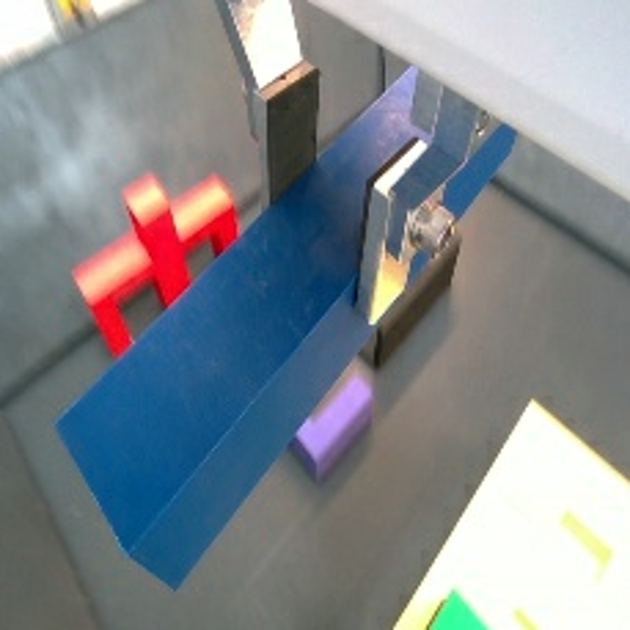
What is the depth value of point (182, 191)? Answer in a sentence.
The z-distance from the camera to point (182, 191) is 49.0 centimetres.
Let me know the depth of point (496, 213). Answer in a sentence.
Looking through the camera, point (496, 213) is about 51.5 centimetres away.
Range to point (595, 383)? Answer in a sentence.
The photo places point (595, 383) at a depth of 39.9 centimetres.
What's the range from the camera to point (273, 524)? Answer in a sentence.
Point (273, 524) has a depth from the camera of 34.1 centimetres.
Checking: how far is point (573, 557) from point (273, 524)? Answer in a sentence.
A string stretched from point (573, 557) to point (273, 524) would measure 21.0 centimetres.
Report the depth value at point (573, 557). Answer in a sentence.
The camera depth at point (573, 557) is 27.6 centimetres.
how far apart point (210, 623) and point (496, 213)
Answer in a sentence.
In the real scene, point (210, 623) and point (496, 213) are separated by 44.2 centimetres, point to point.
